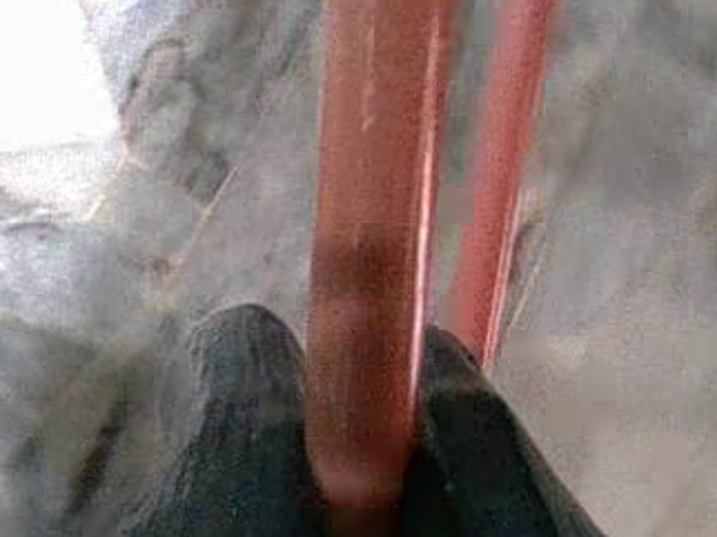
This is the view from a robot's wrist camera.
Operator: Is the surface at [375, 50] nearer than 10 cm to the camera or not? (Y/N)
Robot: Y.
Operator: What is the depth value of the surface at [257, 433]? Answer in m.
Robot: 0.069
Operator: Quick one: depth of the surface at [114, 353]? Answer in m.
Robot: 0.731
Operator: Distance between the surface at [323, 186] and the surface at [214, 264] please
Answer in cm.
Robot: 72.8
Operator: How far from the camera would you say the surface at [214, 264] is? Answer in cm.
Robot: 78.2
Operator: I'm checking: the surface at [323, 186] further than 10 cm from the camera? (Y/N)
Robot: N.
